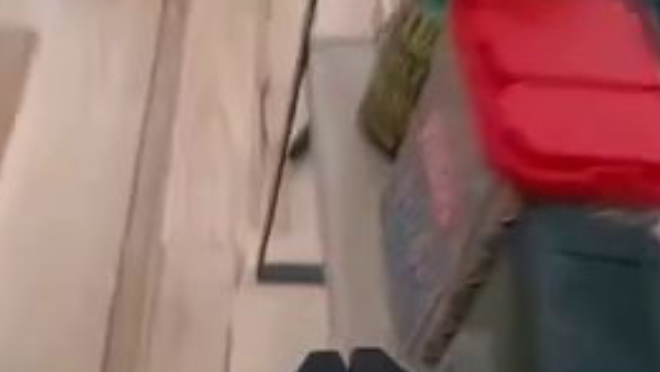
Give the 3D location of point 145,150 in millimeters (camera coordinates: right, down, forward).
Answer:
(-104, -20, 459)

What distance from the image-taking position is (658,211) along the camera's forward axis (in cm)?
17.4

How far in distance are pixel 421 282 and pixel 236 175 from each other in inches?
10.07

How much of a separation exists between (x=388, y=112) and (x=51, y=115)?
0.267m

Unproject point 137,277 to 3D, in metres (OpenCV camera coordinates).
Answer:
(-0.096, 0.045, 0.403)

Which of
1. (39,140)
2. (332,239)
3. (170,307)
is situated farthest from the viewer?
(39,140)

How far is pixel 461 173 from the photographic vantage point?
0.193 meters

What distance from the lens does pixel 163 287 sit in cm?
40.2

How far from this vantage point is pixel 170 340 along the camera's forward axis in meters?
0.383

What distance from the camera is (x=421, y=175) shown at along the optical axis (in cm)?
22.3

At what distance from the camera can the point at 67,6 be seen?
52.9 cm

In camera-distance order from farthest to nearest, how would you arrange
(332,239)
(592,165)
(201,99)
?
(201,99) > (332,239) > (592,165)

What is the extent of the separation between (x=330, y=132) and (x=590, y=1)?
0.101 metres

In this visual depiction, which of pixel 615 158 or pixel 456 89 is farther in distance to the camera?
pixel 456 89

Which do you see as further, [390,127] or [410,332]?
[390,127]

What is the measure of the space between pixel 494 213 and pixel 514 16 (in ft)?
0.163

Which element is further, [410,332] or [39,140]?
[39,140]

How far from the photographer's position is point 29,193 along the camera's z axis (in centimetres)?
42.5

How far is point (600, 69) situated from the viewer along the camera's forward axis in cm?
18.9

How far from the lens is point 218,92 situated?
50.0cm

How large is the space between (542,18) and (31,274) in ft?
0.943

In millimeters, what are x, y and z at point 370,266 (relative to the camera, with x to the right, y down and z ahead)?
(12, 24, 246)

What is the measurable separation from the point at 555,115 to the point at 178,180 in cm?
30.3
